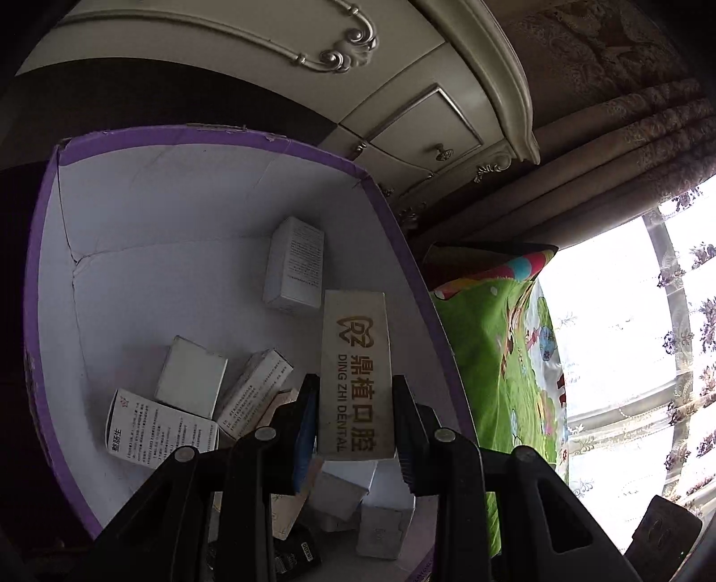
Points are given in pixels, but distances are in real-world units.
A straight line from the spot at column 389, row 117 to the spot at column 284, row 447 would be 31 cm long.
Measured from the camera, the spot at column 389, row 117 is 24 cm away.
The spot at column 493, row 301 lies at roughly 25 cm from the camera.
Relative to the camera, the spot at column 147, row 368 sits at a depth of 15 cm.
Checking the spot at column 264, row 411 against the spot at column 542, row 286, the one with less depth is the spot at column 264, row 411.
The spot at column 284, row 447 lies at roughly 7 cm from the camera.
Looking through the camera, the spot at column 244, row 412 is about 16 cm away.
